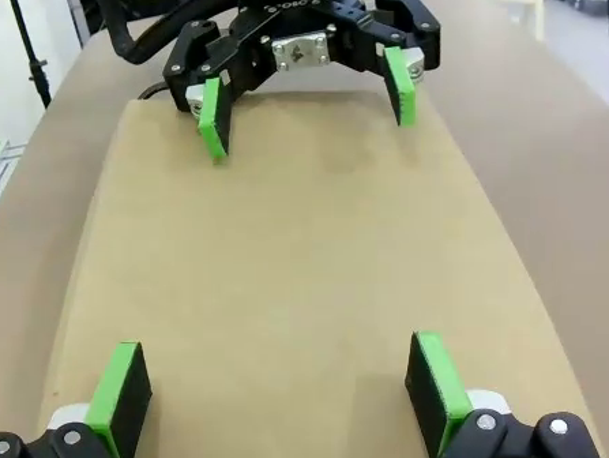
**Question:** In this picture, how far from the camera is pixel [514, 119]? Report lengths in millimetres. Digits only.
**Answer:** 417

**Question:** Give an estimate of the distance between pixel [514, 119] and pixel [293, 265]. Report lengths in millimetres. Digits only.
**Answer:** 329

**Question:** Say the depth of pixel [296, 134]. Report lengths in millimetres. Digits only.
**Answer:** 260

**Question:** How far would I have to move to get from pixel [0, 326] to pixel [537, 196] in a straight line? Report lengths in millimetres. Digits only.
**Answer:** 394

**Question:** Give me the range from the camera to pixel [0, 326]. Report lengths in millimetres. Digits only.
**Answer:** 289

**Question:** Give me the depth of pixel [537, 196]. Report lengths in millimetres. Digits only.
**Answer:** 340

